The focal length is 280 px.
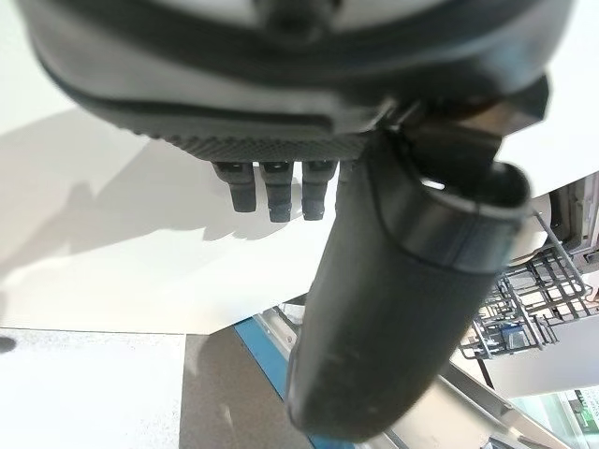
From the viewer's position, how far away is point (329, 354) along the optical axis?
65mm

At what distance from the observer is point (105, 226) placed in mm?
218

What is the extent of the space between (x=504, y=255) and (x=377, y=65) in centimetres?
4.1

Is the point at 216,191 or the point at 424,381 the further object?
the point at 216,191

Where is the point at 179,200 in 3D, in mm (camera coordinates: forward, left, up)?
(208, 98, 26)

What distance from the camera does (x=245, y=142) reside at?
0.235 feet

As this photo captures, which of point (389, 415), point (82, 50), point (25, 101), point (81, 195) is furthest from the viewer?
point (81, 195)

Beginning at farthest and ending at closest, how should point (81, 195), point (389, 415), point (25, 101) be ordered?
point (81, 195), point (25, 101), point (389, 415)

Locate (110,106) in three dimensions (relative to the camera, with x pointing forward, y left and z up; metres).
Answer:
(0.061, 0.043, 0.028)

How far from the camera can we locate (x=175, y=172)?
0.185 meters

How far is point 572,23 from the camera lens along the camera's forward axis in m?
0.131

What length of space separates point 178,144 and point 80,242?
216 millimetres

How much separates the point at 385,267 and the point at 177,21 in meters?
0.053

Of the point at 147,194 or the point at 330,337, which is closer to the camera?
the point at 330,337

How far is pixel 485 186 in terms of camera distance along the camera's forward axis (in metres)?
0.051

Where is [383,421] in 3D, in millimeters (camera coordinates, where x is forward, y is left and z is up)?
(73, -17, -47)

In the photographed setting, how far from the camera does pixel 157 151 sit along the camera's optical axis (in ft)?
0.546

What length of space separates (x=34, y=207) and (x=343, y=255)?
23.0 cm

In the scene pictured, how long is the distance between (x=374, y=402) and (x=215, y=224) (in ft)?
0.682

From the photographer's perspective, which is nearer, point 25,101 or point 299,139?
point 299,139

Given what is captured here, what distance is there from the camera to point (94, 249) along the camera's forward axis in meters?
0.239

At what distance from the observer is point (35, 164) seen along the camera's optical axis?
158mm

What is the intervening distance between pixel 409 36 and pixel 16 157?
0.205 meters
